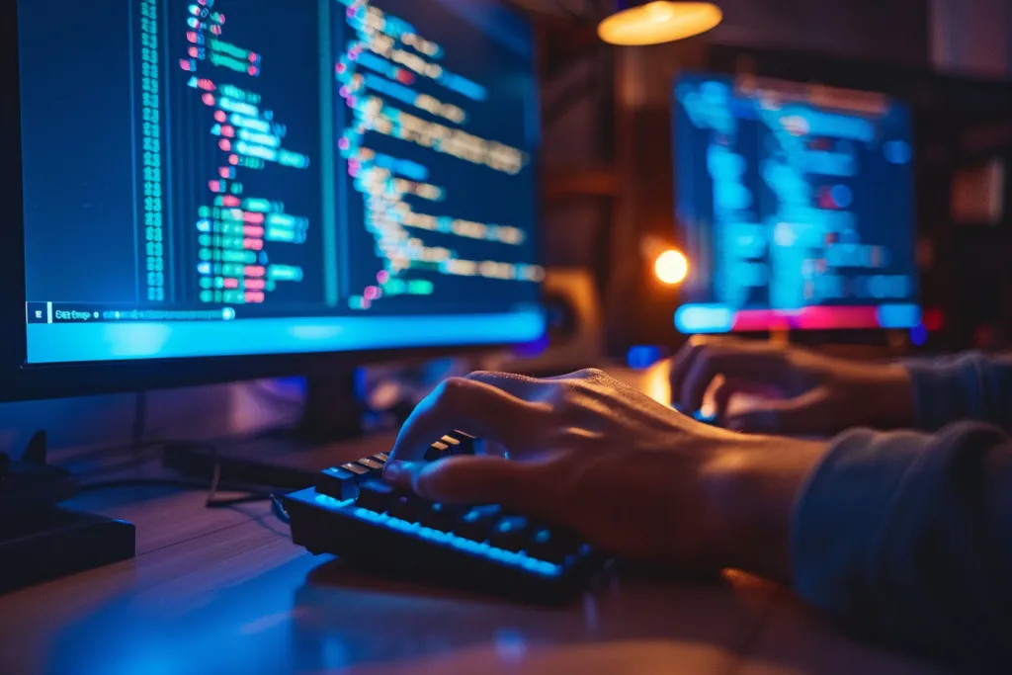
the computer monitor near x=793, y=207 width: 43.1 centimetres.
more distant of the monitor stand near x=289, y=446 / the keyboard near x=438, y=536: The monitor stand.
